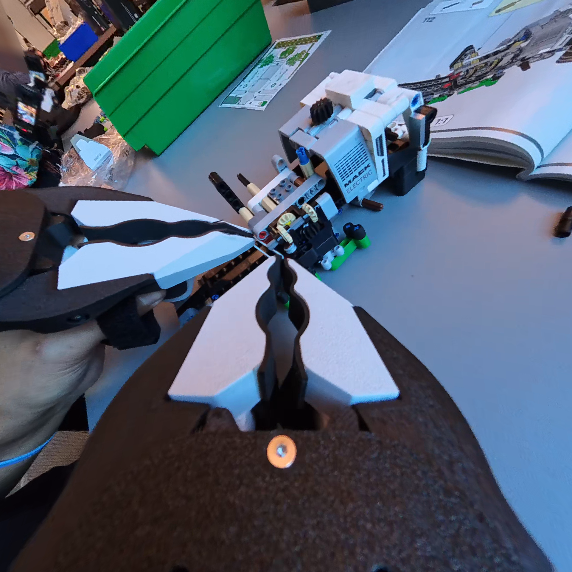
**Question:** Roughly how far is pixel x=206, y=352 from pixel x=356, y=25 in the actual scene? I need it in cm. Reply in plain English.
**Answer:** Roughly 42.6 cm.

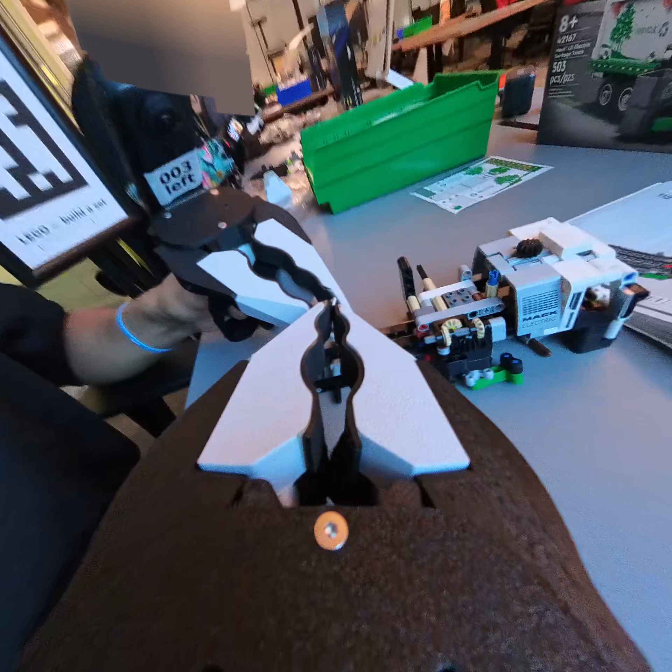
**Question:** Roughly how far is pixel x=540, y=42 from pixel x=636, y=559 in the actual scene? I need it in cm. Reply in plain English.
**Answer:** Roughly 607.9 cm.

